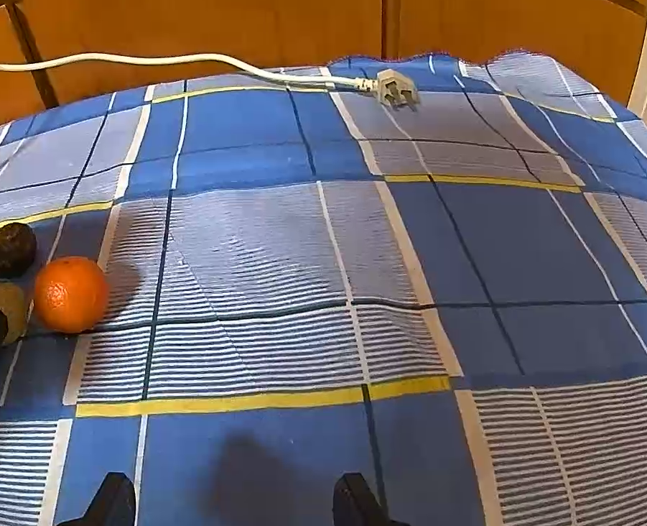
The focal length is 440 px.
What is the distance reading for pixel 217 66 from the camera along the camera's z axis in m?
0.422

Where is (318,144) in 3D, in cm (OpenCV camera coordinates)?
(-0.1, -8.8, 32.3)

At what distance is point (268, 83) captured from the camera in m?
0.401

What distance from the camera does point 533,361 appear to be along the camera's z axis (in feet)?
0.640

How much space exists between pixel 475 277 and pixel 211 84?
30.7cm

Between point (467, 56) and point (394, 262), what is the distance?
1.240 ft

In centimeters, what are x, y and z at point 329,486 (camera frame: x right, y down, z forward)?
(0.5, 8.1, 14.8)

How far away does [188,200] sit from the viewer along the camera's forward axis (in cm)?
27.5

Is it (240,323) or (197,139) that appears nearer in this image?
(240,323)

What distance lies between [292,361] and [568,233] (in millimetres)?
211

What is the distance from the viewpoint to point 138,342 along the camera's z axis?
0.638 ft

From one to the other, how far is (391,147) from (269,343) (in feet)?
0.640

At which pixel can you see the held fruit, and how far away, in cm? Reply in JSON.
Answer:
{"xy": [5, 302], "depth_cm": 18.0}

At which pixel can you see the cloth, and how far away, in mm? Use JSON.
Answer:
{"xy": [459, 329], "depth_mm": 206}

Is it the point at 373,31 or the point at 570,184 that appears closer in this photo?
the point at 570,184

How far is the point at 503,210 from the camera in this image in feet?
0.917

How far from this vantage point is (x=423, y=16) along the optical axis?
1.443 ft

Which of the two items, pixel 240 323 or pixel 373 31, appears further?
pixel 373 31

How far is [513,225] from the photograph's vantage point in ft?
0.882
